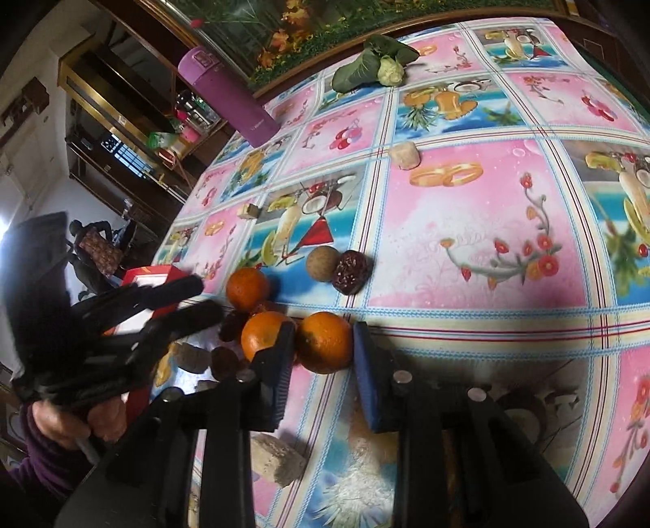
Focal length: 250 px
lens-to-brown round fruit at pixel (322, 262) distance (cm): 14.9
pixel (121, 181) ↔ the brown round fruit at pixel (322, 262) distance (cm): 402.5
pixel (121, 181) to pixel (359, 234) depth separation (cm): 243.9
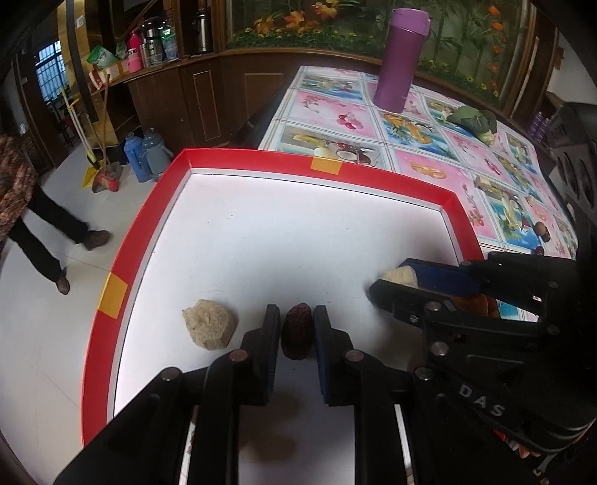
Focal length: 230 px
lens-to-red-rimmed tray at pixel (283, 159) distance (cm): 18.1
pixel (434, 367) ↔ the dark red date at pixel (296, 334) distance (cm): 6.9
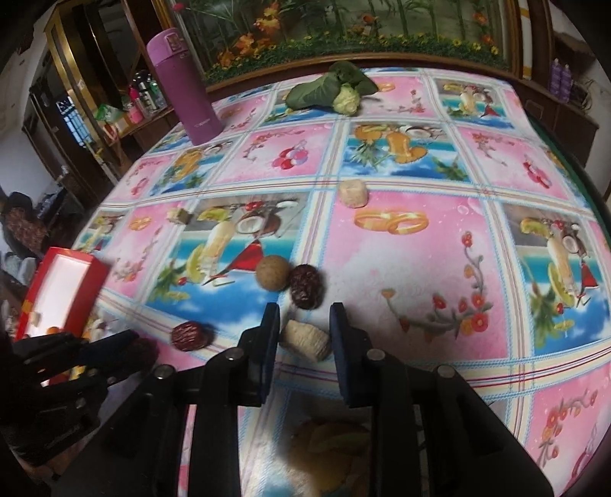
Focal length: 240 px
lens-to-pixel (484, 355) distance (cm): 9.1
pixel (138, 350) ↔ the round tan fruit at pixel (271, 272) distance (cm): 11.2
